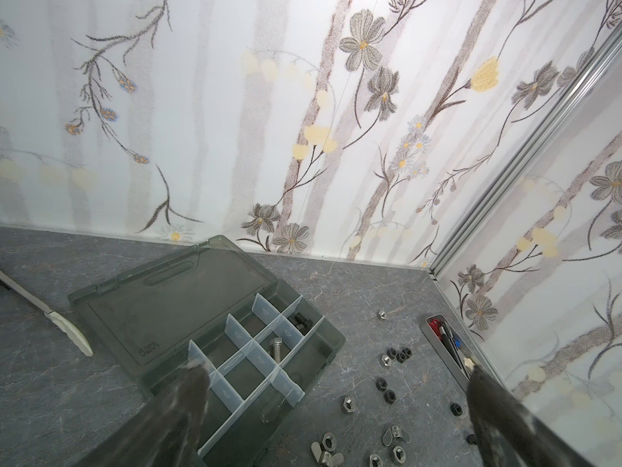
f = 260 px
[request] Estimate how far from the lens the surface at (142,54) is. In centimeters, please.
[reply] The camera is separated from the surface at (142,54) by 45.4 cm.
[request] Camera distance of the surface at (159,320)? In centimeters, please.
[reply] The distance from the camera to the surface at (159,320) is 49.5 cm.
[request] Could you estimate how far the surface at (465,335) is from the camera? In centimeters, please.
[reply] Looking through the camera, the surface at (465,335) is about 75.7 cm away.
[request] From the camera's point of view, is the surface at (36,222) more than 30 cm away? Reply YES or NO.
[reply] YES.
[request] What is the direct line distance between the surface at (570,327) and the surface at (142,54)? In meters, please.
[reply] The real-world distance between the surface at (570,327) and the surface at (142,54) is approximately 1.069 m.
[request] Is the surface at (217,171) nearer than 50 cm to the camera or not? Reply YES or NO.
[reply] NO.
